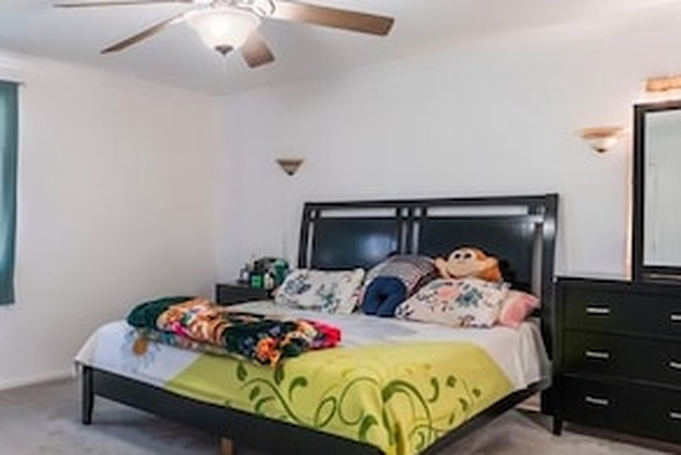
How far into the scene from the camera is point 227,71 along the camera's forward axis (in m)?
5.34

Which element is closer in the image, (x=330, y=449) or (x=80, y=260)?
(x=330, y=449)

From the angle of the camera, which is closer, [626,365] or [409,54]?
[626,365]

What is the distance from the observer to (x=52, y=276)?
4864mm

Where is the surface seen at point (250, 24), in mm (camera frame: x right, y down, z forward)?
(-408, -885, 2854)

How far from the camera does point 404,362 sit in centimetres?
297

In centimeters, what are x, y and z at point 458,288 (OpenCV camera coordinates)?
(71, 39, 430)

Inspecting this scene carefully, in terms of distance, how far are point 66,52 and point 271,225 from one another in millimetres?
2303

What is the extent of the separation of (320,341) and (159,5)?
2.11 meters

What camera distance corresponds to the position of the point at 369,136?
17.7 ft

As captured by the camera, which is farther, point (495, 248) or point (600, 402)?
point (495, 248)

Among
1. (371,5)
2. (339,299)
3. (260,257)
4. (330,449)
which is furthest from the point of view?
(260,257)

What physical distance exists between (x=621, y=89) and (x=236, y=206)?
3.33 metres

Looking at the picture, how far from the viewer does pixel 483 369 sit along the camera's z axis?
3462 mm

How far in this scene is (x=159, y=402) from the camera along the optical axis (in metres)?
3.38

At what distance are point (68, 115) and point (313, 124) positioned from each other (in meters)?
2.04

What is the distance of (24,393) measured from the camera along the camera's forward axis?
4.40 metres

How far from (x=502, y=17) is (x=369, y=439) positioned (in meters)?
2.79

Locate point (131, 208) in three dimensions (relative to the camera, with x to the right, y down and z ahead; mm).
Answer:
(-1819, -158, 5462)

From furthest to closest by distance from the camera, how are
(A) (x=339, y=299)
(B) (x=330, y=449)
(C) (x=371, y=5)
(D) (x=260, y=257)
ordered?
(D) (x=260, y=257)
(A) (x=339, y=299)
(C) (x=371, y=5)
(B) (x=330, y=449)

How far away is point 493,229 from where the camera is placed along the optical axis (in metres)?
4.74

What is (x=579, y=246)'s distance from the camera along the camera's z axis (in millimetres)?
4527

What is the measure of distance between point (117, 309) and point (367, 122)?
259cm
